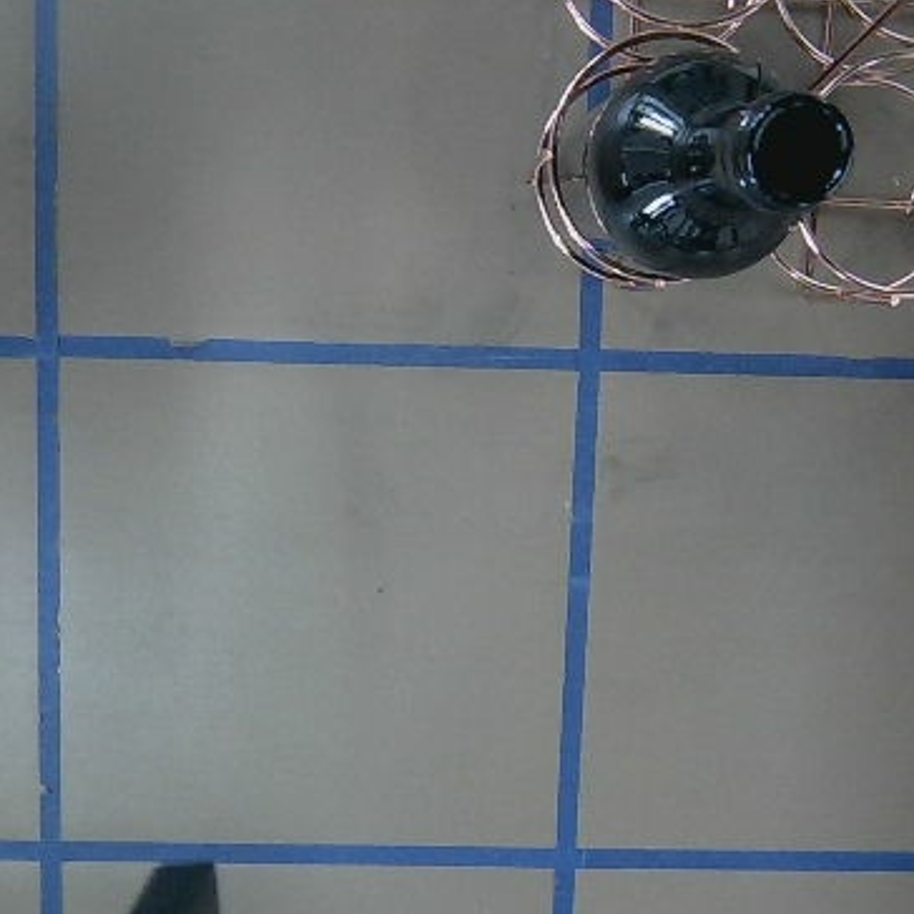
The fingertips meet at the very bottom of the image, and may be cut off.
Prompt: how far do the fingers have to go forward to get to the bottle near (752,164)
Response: 12 cm forward.

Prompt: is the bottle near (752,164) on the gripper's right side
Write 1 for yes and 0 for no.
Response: 1

